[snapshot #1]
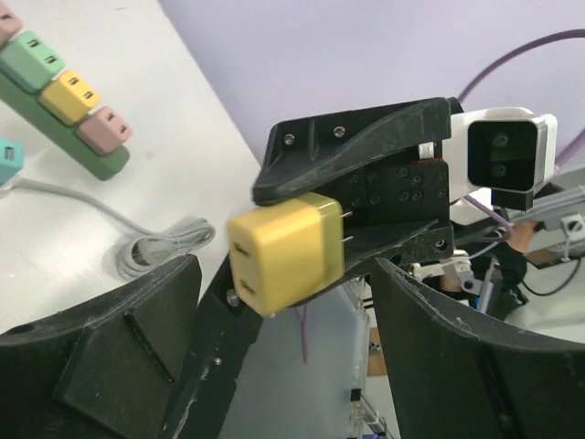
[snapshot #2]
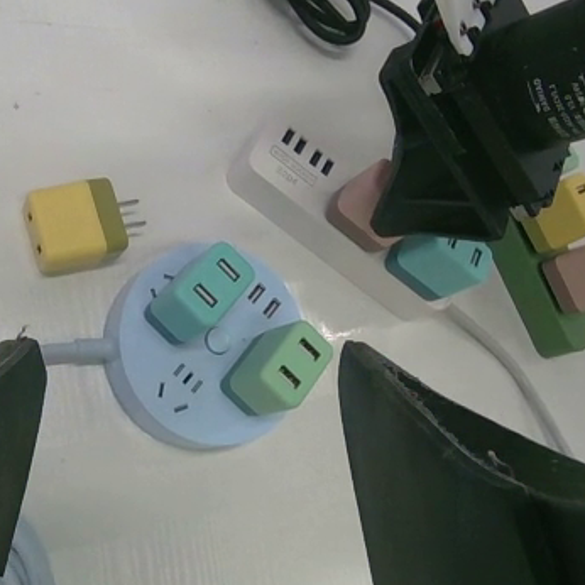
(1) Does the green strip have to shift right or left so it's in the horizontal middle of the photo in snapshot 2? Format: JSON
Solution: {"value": "left"}
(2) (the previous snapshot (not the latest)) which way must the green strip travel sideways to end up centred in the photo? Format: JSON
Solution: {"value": "right"}
